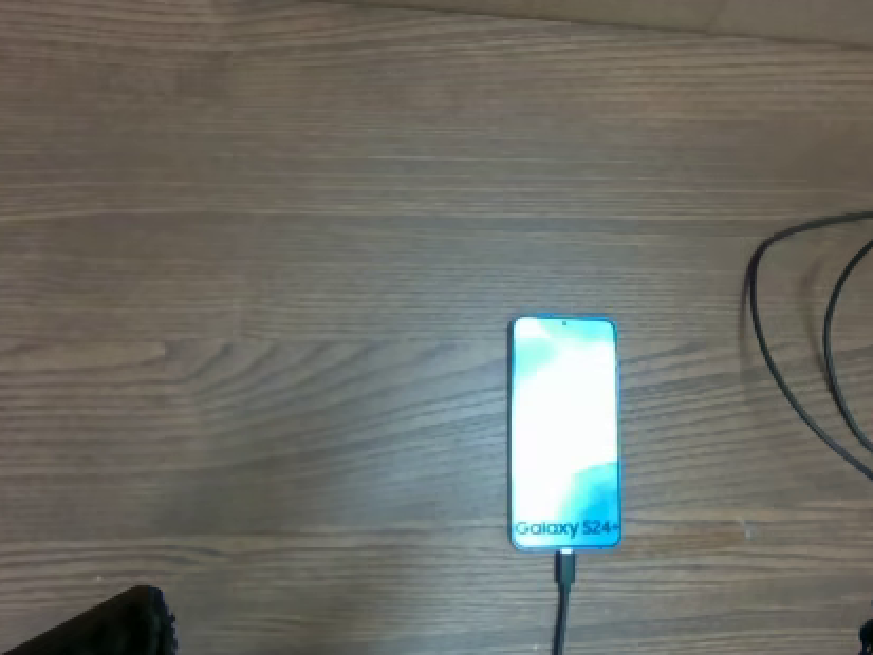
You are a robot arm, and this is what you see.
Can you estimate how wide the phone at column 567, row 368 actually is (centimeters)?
7.5 cm
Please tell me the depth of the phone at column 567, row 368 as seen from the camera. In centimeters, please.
47.7 cm
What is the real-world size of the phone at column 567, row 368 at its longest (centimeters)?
15.7 cm
